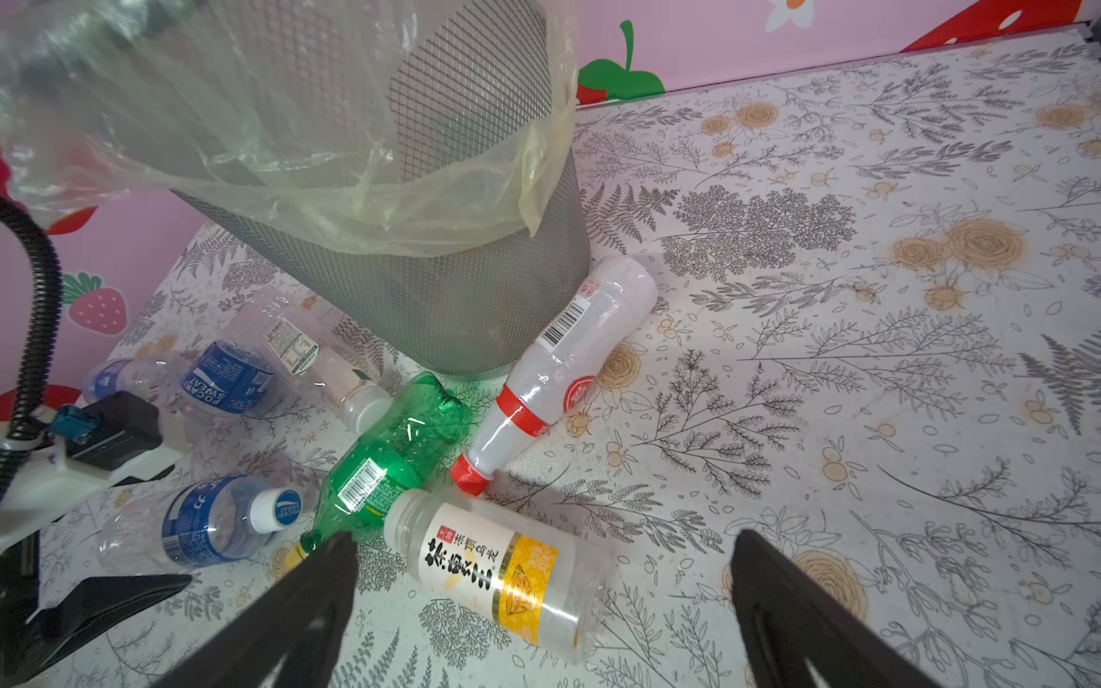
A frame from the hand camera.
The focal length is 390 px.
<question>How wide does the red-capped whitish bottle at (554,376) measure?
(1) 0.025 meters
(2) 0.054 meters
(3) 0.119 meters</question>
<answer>(2) 0.054 meters</answer>
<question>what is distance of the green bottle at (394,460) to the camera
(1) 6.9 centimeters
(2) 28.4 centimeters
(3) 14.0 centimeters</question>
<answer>(2) 28.4 centimeters</answer>
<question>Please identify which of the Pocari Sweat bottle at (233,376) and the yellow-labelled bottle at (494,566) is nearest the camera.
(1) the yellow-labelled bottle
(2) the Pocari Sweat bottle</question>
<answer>(1) the yellow-labelled bottle</answer>
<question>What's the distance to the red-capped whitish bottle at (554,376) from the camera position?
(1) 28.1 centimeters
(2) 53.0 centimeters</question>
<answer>(1) 28.1 centimeters</answer>
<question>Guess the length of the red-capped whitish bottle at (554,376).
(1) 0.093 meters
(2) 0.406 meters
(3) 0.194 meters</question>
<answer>(3) 0.194 meters</answer>
